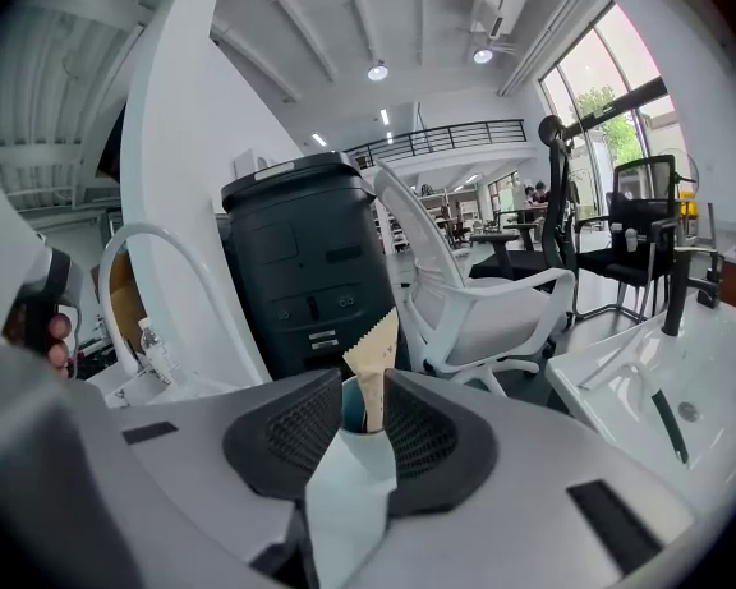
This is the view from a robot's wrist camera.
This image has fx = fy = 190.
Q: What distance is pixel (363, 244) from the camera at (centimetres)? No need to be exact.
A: 61 cm, roughly.
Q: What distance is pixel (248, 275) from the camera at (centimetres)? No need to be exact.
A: 61 cm, roughly.
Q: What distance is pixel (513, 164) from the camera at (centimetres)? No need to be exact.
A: 406 cm, roughly.
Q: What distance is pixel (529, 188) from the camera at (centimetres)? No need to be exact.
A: 269 cm, roughly.
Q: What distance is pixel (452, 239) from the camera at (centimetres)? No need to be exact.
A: 392 cm, roughly.
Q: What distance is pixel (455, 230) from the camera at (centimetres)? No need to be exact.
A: 405 cm, roughly.
